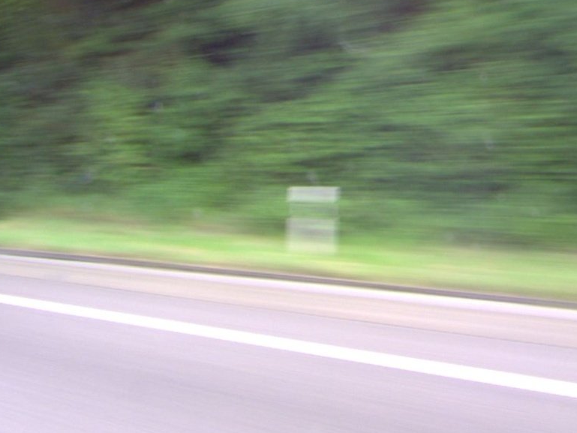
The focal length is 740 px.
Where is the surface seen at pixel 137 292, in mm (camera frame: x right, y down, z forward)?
(-1850, 902, 9904)

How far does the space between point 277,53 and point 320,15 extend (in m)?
1.27

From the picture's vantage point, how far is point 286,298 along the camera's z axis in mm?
9127

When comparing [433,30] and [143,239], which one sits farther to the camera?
[143,239]

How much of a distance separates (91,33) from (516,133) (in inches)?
520

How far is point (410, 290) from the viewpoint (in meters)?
9.33

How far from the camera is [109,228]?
17.0m

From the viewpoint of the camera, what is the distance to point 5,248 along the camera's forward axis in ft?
51.7

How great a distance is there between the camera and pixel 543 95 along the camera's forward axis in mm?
11433

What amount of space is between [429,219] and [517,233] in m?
1.81

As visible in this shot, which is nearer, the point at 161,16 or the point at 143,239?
the point at 143,239

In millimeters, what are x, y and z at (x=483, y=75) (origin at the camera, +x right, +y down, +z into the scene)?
(3308, -2314, 12138)

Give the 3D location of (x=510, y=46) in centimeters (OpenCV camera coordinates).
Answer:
(380, -281, 1212)

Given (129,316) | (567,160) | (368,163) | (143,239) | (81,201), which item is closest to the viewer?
(129,316)

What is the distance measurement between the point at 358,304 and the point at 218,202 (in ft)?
27.9

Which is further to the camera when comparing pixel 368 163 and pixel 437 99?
pixel 368 163

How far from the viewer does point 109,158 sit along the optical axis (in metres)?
18.7

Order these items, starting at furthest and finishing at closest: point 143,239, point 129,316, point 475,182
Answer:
point 143,239, point 475,182, point 129,316

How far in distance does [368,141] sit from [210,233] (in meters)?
3.42

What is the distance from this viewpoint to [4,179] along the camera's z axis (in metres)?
21.8

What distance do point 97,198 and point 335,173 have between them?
6.69 meters

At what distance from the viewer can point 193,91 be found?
16.9 meters

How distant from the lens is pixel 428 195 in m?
12.5
